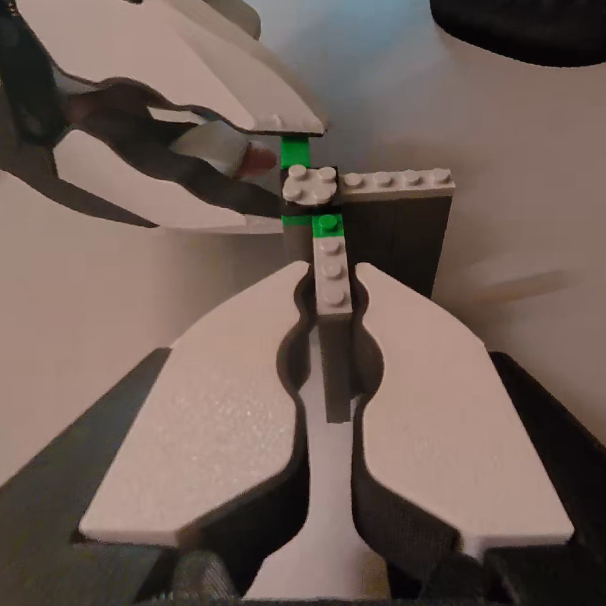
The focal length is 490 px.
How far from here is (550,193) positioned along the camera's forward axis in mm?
188

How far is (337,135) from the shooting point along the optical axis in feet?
0.811

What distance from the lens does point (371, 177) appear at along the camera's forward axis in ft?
0.443

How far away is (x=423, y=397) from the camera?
8.3 cm

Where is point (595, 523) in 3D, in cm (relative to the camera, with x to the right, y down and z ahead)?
(3.9, 2.9, 6.2)

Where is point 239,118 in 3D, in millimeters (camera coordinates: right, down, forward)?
(-17, -53, 141)

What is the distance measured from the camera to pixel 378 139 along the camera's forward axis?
0.773ft

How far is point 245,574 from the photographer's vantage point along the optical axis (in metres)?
0.074

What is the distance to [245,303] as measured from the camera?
0.109 meters

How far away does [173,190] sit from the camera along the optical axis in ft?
0.555

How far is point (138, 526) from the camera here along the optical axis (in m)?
0.065

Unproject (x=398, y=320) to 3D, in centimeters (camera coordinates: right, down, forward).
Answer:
(2.1, 0.4, 10.2)
